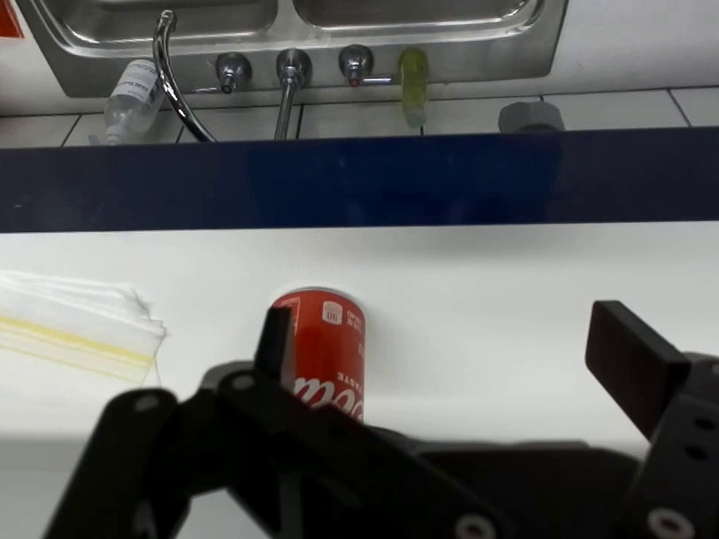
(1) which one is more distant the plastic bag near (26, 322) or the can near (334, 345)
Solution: The plastic bag is further.
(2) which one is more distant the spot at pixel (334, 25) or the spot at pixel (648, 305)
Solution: The spot at pixel (334, 25) is further.
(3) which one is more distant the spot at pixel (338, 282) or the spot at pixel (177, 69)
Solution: The spot at pixel (177, 69) is further.
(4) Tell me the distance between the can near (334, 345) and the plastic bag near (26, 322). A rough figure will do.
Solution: They're about 20cm apart.
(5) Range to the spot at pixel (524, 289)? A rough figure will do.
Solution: That's 30cm.
